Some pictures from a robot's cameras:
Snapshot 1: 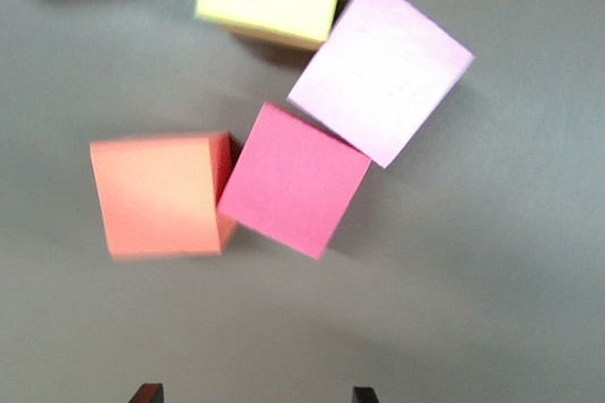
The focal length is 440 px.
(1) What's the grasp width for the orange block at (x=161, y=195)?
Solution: approximately 6.5 centimetres
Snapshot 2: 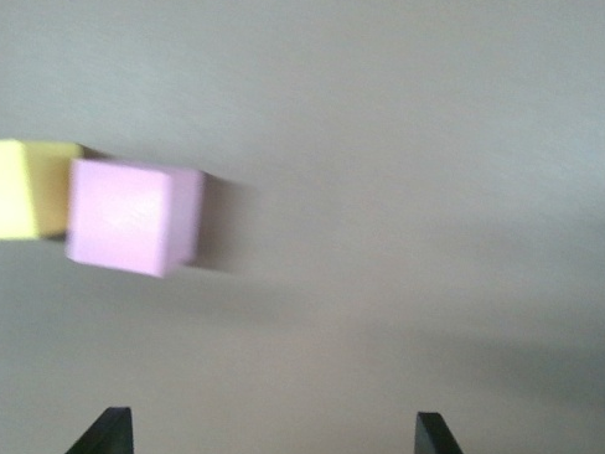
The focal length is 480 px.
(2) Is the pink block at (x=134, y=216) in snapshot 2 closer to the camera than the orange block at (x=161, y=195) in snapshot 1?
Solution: no
